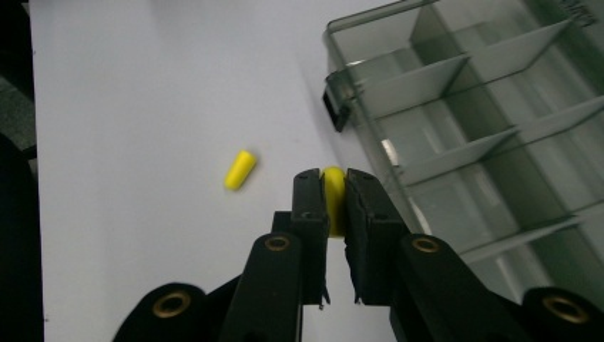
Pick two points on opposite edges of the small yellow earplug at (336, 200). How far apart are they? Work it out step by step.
True size ≈ 2.2 cm
Edges: (332, 165), (341, 237)
Size in pixels = √((341 − 332)² + (237 − 165)²) = 73 px
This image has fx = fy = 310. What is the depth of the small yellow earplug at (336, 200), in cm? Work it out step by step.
Distance = focal length × true size / size in pixels = 310 × 2.2 / 73 = 9.3 cm
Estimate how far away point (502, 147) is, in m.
0.17
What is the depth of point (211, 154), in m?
0.20
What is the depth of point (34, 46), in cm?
25.0
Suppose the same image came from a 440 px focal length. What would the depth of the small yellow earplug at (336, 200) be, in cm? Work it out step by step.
Distance = focal length × true size / size in pixels = 440 × 2.2 / 73 = 13.3 cm
